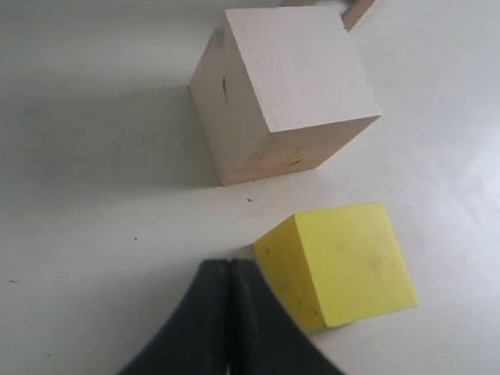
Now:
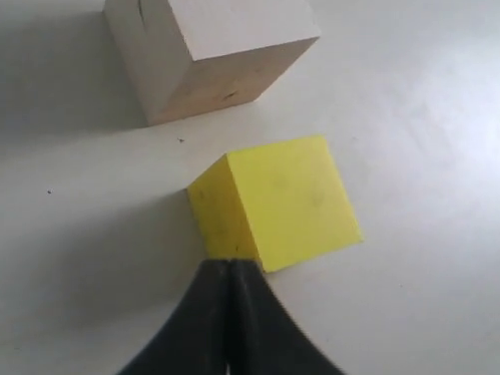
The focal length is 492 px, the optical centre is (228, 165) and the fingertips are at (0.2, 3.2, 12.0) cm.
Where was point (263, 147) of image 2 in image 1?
[326, 211]
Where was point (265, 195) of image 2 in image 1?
[328, 255]
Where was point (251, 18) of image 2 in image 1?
[320, 98]
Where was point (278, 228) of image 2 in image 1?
[338, 286]
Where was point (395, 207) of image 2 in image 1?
[449, 277]
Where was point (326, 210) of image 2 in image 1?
[383, 273]
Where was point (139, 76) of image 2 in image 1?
[217, 142]
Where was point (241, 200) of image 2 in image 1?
[306, 257]
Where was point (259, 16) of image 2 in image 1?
[327, 96]
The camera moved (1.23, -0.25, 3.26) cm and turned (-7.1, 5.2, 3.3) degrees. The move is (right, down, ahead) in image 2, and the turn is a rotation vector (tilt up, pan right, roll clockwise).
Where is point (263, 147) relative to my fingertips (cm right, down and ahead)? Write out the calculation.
In image 1: (326, 211)
Lens distortion: small
With the camera's turn undone = (326, 211) rotated by (7.1, -5.2, -3.3) degrees = (281, 145)
Disparity in x = 281 − 263 = 18 px
Pixels from centre = 281 − 228 = 53 px
Depth = (focal length × move right − pixels from centre × move ahead) ÷ disparity = (492 × 1.23 − 53 × 3.26) ÷ 18 = (605.16 − 172.78) ÷ 18 = 432.38 ÷ 18 = 24.0 cm
Right of the camera = (x − centre x) × depth ÷ focal length = (263 − 228) × 24.0 ÷ 492 = 1.7 cm
Down from the camera = (y − centre y) × depth ÷ focal length = (147 − 165) × 24.0 ÷ 492 = -0.9 cm
From the fingertips = (right, down, depth) − fingertips = (1.7, -0.9, 24.0) − (0.2, 3.2, 12.0) = (1.5, -4.1, 12.0) cm
Between the fingers? no
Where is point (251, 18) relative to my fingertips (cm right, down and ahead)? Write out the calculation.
In image 1: (320, 98)
Lens distortion: small
With the camera's turn undone = (320, 98) rotated by (7.1, -5.2, -3.3) degrees = (270, 32)
Disparity in x = 270 − 251 = 19 px
Pixels from centre = 270 − 228 = 42 px
Depth = (focal length × move right − pixels from centre × move ahead) ÷ disparity = (492 × 1.23 − 42 × 3.26) ÷ 19 = (605.16 − 136.92) ÷ 19 = 468.24 ÷ 19 = 24.6 cm
Right of the camera = (x − centre x) × depth ÷ focal length = (251 − 228) × 24.6 ÷ 492 = 1.2 cm
Down from the camera = (y − centre y) × depth ÷ focal length = (18 − 165) × 24.6 ÷ 492 = -7.4 cm
From the fingertips = (right, down, depth) − fingertips = (1.2, -7.4, 24.6) − (0.2, 3.2, 12.0) = (1.0, -10.6, 12.6) cm
Between the fingers? no
